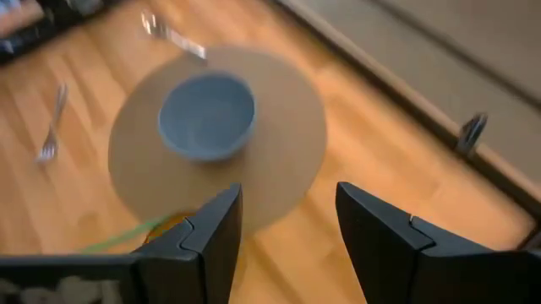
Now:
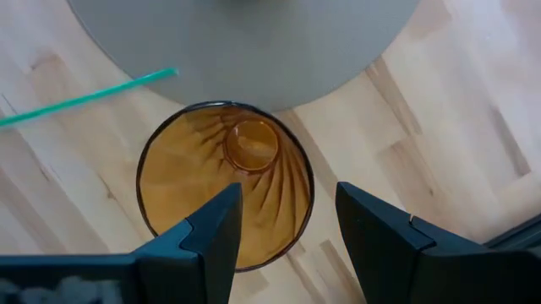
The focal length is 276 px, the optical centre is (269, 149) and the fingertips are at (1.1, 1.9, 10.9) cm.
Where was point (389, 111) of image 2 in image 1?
[321, 230]
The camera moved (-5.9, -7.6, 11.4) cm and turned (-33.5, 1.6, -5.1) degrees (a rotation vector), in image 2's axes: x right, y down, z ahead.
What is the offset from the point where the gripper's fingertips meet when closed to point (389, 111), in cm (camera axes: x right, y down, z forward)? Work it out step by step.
In image 1: (321, 230)
Lens distortion: small
Without the rotation = (321, 230) rotated by (33.5, -1.6, 5.1) degrees = (313, 68)
Parallax in x = 313 − 389 = -76 px
Pixels from centre = 313 − 269 = 44 px
Depth = (focal length × move right − pixels from centre × move ahead) ÷ parallax = (276 × (-5.9) − 44 × 11.4) ÷ (-76) = (-1628.4 − 501.6) ÷ (-76) = -2130 ÷ (-76) = 28.0 cm
Right of the camera ≈ 12.3 cm
Down from the camera ≈ -4.0 cm
Offset = (right, down, depth) − fingertips = (12.3, -4.0, 28.0) − (1.1, 1.9, 10.9) = (11.2, -5.9, 17.1) cm
Between the fingers? no
